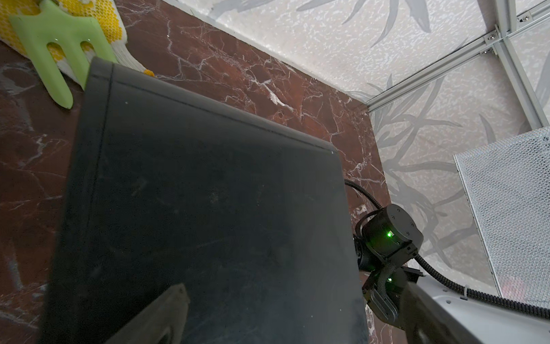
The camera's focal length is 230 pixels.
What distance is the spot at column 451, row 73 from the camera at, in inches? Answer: 25.2 inches.
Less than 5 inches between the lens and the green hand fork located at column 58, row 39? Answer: Nope.
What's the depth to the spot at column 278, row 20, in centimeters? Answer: 46.3 centimeters.
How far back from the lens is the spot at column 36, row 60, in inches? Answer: 9.5 inches.
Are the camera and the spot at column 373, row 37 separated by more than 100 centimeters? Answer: Nope.
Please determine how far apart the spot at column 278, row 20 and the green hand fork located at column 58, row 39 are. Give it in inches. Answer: 13.9 inches.
